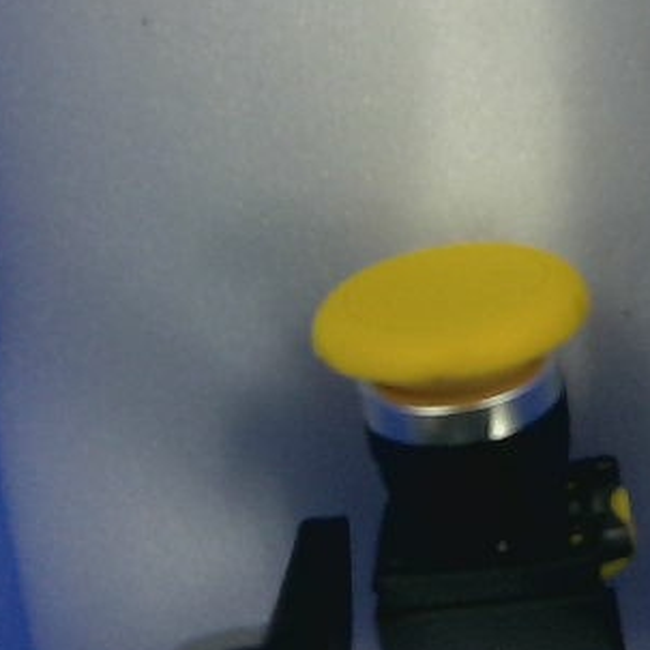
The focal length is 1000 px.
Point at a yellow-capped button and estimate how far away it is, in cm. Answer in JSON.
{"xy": [466, 312], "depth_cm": 13.9}
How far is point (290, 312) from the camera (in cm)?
16.4
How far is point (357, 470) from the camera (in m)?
0.170
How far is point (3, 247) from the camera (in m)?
0.164
